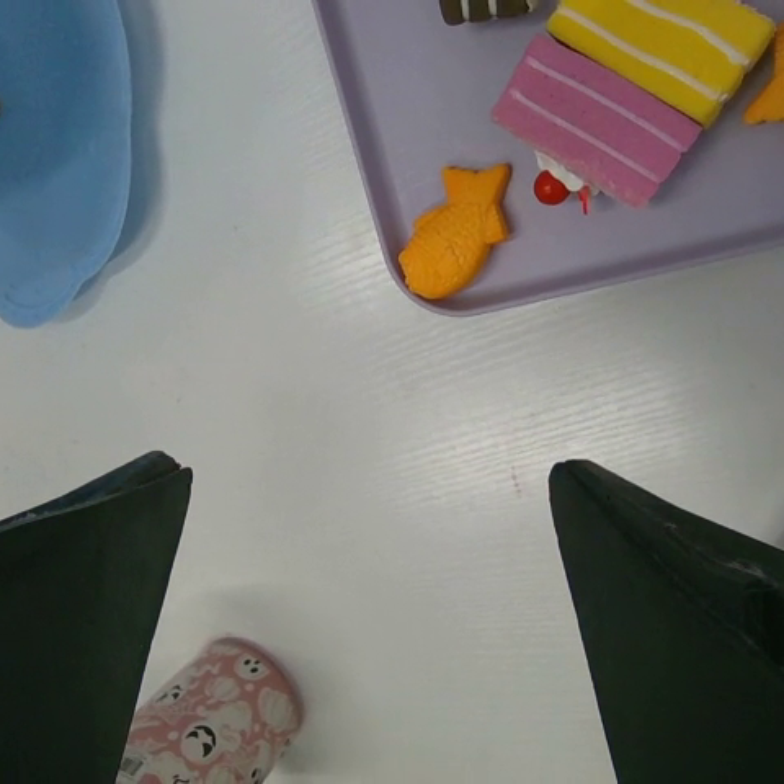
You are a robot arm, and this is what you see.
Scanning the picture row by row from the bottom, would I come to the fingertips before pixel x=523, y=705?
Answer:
no
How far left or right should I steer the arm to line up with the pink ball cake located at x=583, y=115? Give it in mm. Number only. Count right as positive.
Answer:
+73
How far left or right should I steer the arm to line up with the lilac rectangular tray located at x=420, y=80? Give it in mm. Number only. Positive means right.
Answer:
+20
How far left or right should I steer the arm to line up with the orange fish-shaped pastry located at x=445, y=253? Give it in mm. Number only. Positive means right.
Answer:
+30
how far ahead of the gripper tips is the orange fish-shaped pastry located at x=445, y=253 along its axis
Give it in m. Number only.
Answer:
0.13
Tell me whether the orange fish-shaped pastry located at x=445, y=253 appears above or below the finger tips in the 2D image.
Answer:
above
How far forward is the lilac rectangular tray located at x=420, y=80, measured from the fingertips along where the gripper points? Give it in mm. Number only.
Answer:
192
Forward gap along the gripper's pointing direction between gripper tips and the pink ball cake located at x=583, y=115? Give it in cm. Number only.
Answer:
13
